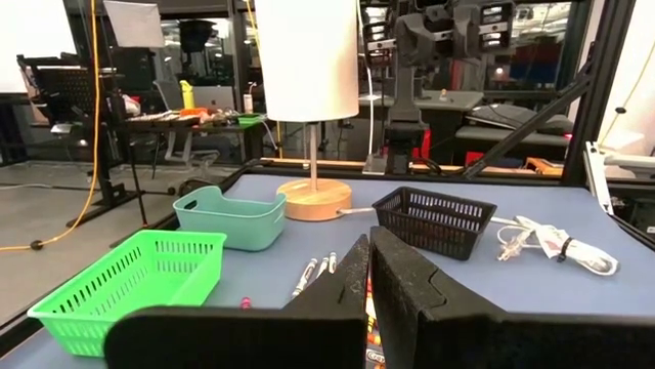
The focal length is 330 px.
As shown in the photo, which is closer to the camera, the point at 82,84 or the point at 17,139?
the point at 82,84

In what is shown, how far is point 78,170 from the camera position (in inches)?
140.73

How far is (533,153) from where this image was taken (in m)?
0.964

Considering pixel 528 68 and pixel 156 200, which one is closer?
pixel 156 200

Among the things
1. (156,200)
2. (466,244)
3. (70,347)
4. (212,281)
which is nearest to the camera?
(70,347)

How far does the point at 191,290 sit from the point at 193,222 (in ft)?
0.526

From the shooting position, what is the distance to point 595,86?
0.629 metres

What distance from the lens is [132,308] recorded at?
0.354 m

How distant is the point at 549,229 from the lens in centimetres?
45.0

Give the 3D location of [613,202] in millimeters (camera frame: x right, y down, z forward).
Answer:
(592, 30, 686)

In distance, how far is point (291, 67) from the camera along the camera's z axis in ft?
1.582

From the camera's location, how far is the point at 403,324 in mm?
68

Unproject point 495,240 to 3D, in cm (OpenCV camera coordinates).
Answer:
(24.9, 7.9, 49.7)

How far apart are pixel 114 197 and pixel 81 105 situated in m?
0.941

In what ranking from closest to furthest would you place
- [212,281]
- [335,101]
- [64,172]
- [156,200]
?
[212,281] < [335,101] < [156,200] < [64,172]

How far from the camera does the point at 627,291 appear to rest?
15.10 inches

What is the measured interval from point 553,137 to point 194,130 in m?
1.951

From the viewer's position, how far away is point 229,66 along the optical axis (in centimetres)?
321.0

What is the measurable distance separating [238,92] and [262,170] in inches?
83.83

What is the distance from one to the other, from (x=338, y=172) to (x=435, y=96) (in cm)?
68.1

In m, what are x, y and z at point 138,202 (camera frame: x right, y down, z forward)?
(-1.640, 0.124, 2.816)

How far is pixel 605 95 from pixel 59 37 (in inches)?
170.29

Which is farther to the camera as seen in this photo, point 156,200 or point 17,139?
point 17,139
